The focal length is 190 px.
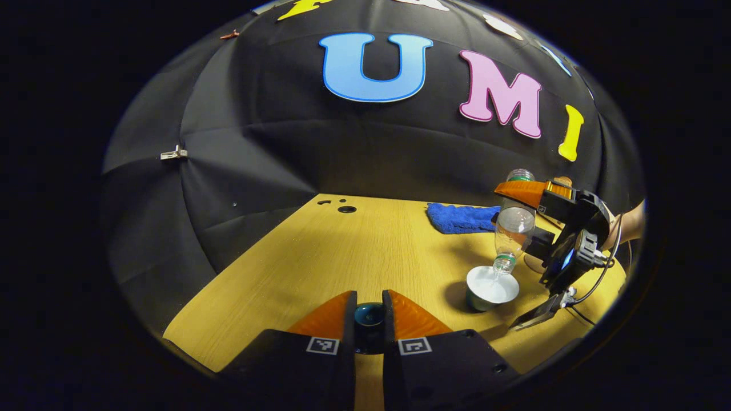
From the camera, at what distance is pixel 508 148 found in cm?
45.1

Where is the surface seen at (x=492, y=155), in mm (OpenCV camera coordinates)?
(400, -200, 481)

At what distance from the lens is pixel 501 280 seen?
0.632 ft

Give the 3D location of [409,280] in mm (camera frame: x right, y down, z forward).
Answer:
(62, 125, 264)

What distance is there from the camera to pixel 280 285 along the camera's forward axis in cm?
23.0

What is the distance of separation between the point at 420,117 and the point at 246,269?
57.9 centimetres

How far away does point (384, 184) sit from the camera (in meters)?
0.61

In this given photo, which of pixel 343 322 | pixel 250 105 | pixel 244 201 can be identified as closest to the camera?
pixel 343 322

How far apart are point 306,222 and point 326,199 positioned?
20.0cm

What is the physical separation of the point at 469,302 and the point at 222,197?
728mm

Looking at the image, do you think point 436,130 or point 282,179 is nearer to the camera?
point 436,130

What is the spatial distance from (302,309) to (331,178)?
1.642ft

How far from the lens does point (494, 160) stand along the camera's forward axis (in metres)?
0.49

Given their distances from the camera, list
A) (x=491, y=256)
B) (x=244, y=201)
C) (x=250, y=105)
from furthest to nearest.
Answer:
(x=244, y=201)
(x=250, y=105)
(x=491, y=256)

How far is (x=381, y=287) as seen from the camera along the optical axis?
24.7cm

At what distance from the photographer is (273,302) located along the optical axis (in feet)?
0.64

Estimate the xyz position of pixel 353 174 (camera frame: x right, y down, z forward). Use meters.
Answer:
(-0.053, -0.132, 0.599)

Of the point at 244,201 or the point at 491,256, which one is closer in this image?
the point at 491,256

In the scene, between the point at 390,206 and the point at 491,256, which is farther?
the point at 390,206

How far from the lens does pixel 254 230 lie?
0.59 meters

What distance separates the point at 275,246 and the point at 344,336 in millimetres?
312

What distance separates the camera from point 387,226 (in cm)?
46.1

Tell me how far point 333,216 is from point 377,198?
0.22 meters
